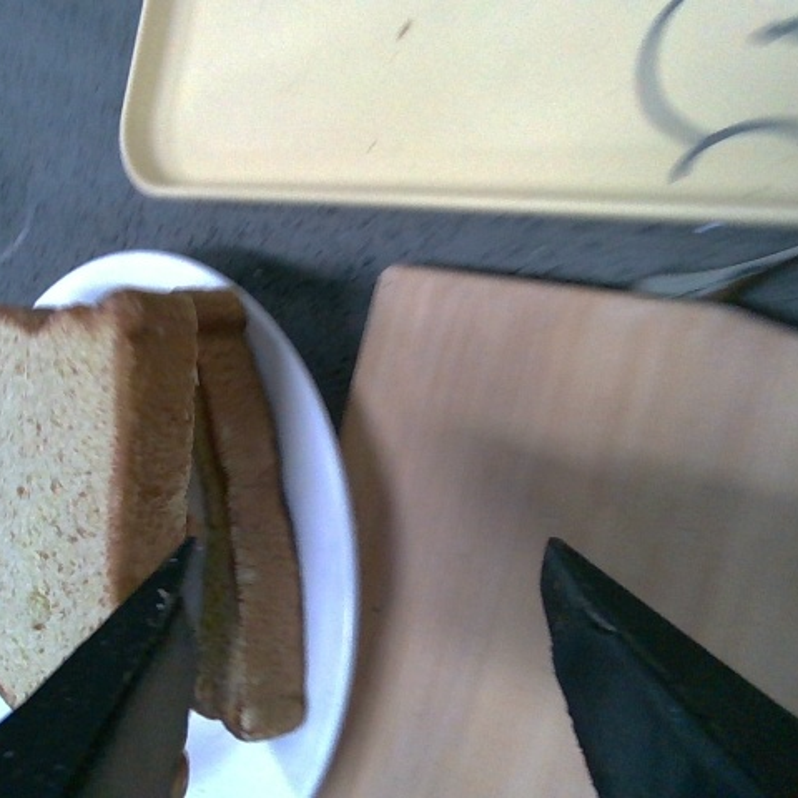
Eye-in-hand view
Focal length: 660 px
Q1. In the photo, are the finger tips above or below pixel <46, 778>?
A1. above

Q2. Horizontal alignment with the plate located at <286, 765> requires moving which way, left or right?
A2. left

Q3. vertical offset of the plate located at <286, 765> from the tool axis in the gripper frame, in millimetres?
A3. down 84 millimetres

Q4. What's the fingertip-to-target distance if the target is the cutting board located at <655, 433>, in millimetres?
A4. roughly 64 millimetres

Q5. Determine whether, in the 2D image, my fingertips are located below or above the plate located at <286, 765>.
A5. above

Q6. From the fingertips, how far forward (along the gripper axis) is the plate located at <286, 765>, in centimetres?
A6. roughly 2 centimetres

